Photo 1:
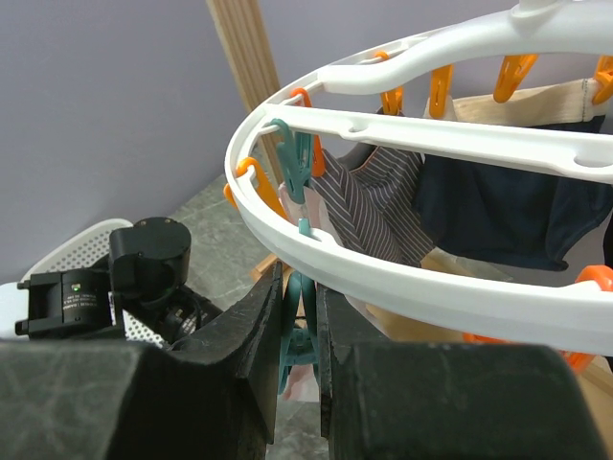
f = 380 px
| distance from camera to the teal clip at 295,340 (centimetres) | 14 |
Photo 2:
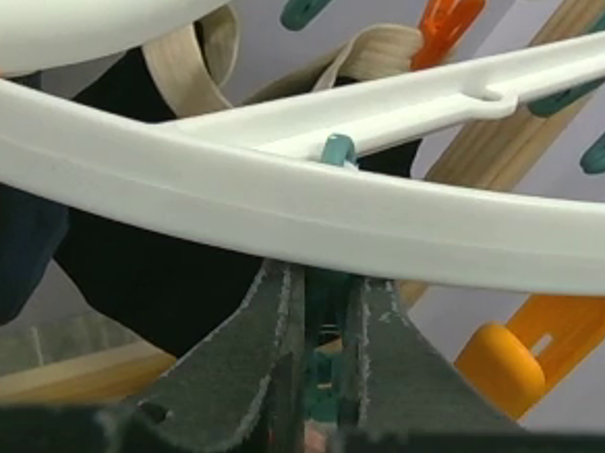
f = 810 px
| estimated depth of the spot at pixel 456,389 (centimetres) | 8 |
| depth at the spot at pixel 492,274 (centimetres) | 13 |
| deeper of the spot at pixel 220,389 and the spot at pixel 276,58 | spot at pixel 276,58 |
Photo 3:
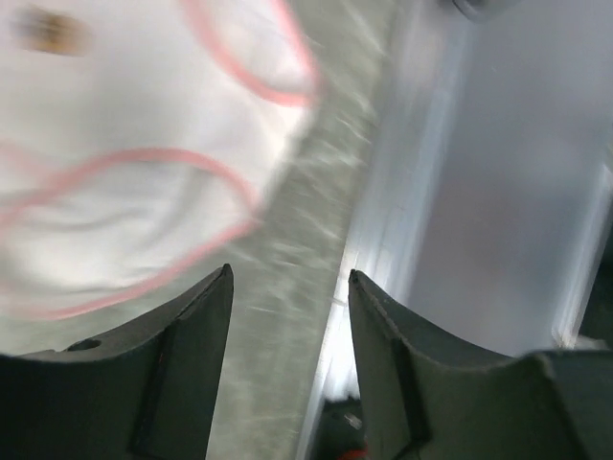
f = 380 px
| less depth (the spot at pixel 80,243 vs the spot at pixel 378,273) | spot at pixel 80,243 |
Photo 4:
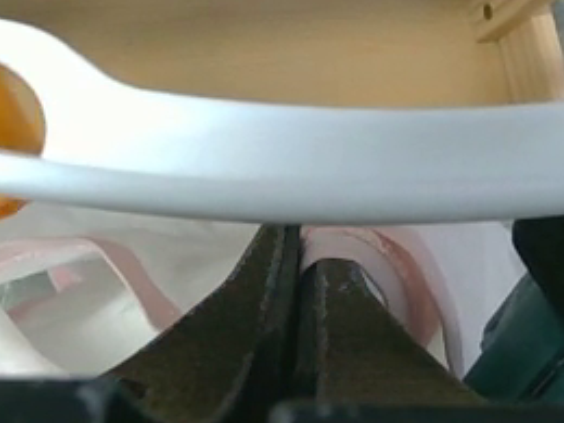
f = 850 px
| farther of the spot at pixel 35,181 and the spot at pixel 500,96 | spot at pixel 500,96 |
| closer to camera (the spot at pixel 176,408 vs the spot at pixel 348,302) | spot at pixel 176,408 |
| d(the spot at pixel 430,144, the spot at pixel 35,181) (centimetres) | 3 |
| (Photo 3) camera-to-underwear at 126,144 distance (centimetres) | 23 |
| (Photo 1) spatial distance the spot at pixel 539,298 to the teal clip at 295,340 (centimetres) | 8 |
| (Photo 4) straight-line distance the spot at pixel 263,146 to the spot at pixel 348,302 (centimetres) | 4 |
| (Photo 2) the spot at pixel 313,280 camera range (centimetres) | 13 |
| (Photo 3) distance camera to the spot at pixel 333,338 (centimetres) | 36 |
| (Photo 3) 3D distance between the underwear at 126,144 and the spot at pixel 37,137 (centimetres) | 5 |
